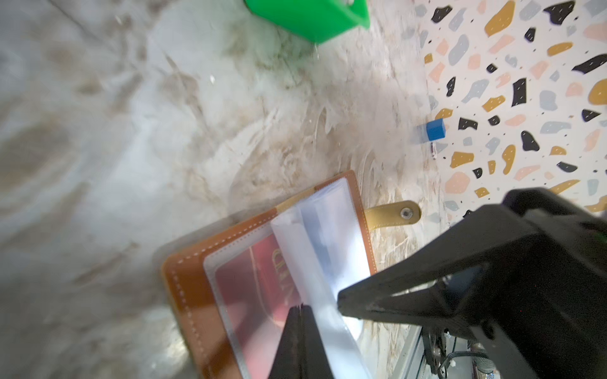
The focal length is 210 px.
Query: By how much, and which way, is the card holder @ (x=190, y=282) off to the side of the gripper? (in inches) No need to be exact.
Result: About 2 inches to the left.
